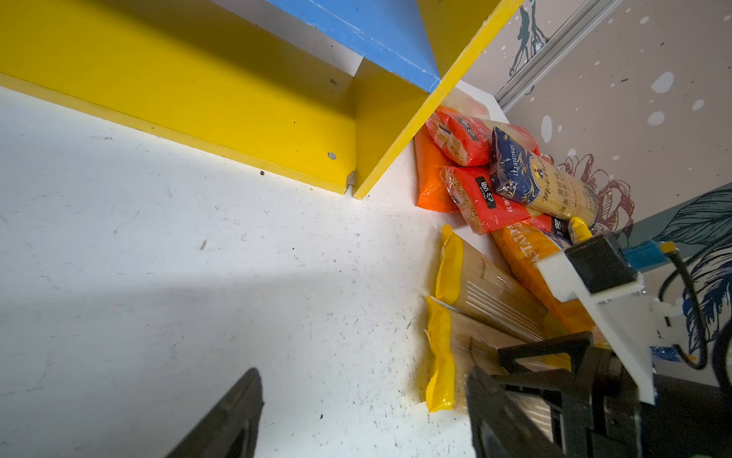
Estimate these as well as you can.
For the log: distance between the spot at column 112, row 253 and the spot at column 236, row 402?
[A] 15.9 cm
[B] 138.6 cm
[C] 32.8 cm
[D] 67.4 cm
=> [A]
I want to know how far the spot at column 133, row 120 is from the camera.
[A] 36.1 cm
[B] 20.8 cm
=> [B]
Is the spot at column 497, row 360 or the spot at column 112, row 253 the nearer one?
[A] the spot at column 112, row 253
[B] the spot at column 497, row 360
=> [A]
